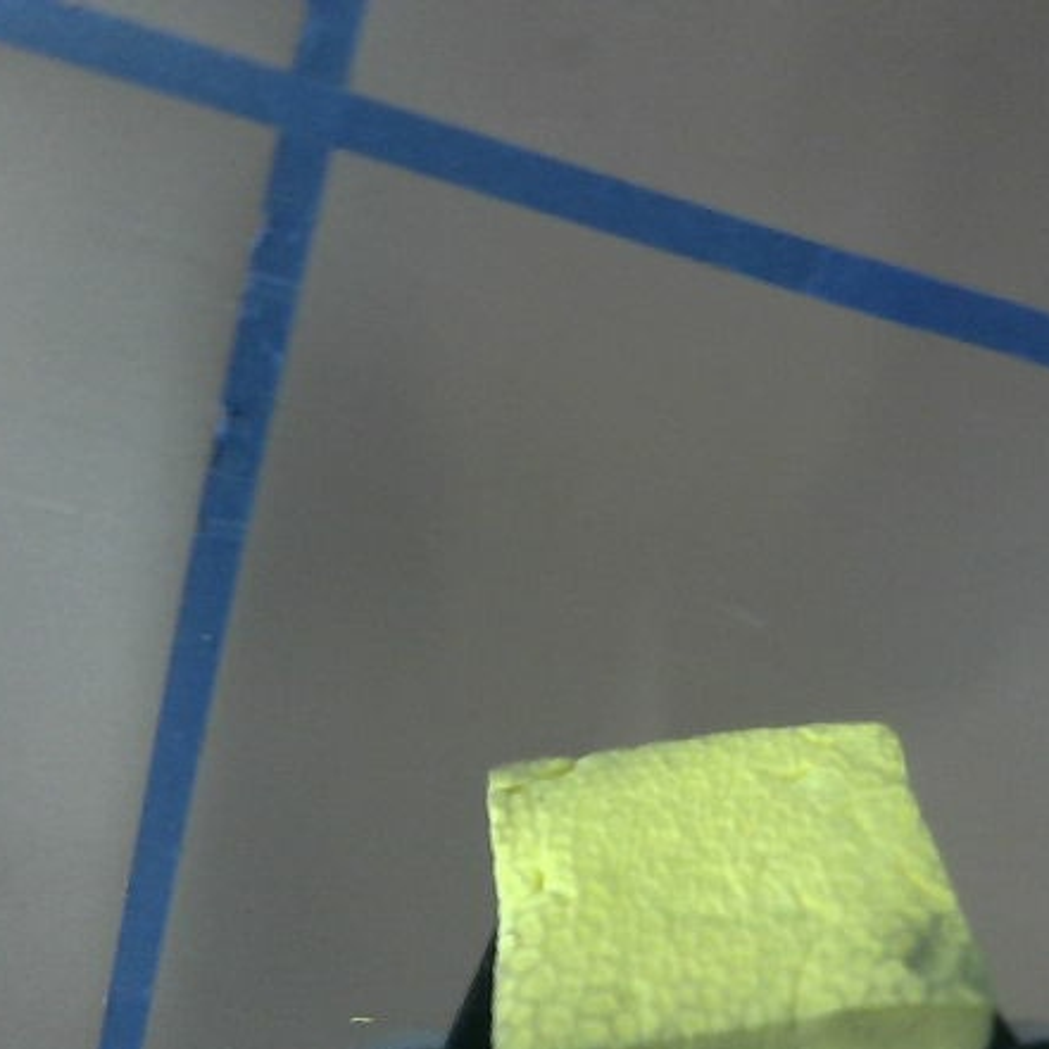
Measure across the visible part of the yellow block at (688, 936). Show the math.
True size: about 5.6 cm
Opposite edges: (498, 940), (969, 931)
Apparent size = sqrt((969 - 498)^2 + (940 - 931)^2) = 471 px
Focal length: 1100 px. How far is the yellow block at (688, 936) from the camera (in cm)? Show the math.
Depth = focal length * true size / apparent size = 1100 * 5.6 / 471 = 13.1 cm
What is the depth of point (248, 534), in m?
0.223
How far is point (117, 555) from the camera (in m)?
0.222
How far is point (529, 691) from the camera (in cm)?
23.9
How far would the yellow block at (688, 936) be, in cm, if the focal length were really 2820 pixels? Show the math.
Depth = focal length * true size / apparent size = 2820 * 5.6 / 471 = 33.5 cm
